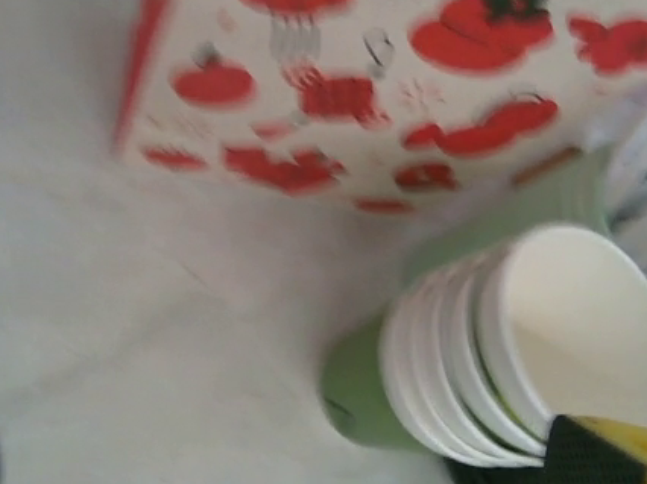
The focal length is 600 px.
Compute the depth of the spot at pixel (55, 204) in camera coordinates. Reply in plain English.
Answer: Roughly 323 mm.
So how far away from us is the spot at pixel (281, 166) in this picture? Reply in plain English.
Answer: 340 mm from the camera.
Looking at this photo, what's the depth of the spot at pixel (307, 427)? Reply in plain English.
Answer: Roughly 353 mm from the viewpoint.
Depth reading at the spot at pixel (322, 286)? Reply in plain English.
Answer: It's 389 mm away.
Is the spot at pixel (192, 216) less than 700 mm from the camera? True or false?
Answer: true
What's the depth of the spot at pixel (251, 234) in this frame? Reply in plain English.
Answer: The spot at pixel (251, 234) sits about 376 mm away.
